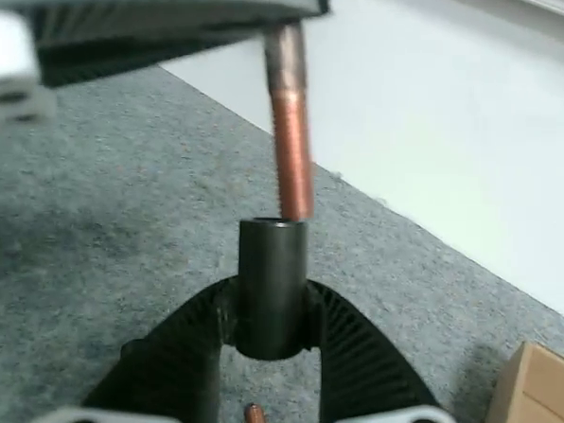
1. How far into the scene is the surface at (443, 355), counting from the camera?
The surface at (443, 355) sits about 31.7 cm away.
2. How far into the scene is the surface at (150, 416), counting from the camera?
The surface at (150, 416) sits about 7.3 cm away.
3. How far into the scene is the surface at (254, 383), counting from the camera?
The surface at (254, 383) sits about 24.8 cm away.
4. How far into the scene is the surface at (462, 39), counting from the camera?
The surface at (462, 39) sits about 40.6 cm away.
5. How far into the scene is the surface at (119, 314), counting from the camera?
The surface at (119, 314) sits about 25.9 cm away.
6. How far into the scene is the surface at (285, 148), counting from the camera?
The surface at (285, 148) sits about 10.5 cm away.
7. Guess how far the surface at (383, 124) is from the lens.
Roughly 47.7 cm.
